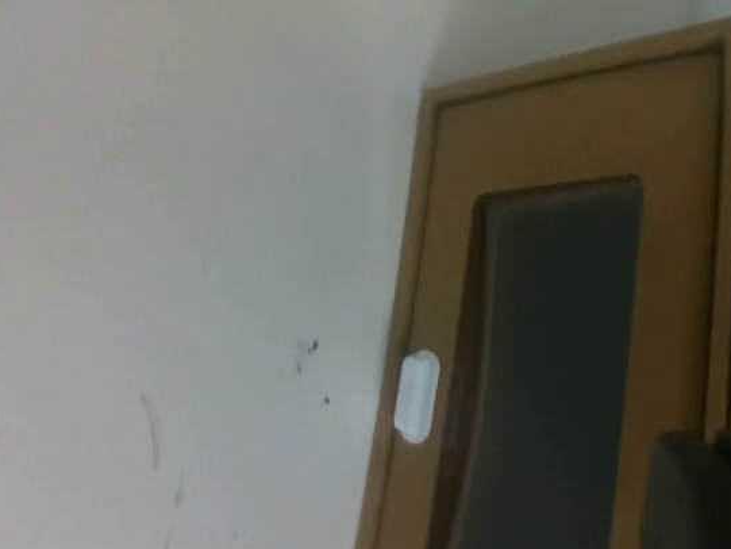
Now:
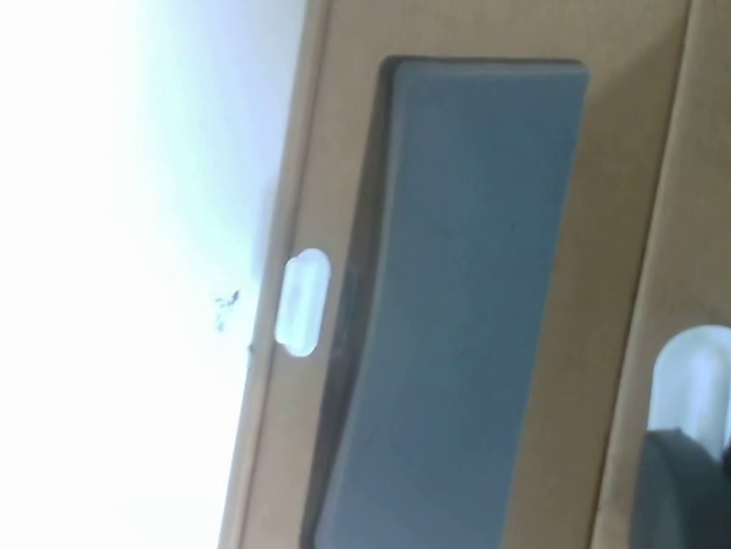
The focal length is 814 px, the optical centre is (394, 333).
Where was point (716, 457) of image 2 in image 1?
on the gripper
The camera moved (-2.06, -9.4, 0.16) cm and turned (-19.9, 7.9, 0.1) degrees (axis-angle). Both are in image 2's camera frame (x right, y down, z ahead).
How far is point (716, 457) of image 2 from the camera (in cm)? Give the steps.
In image 1: it moves with the camera, so can't triangulate
Depth by eye ≈ 10.6 cm
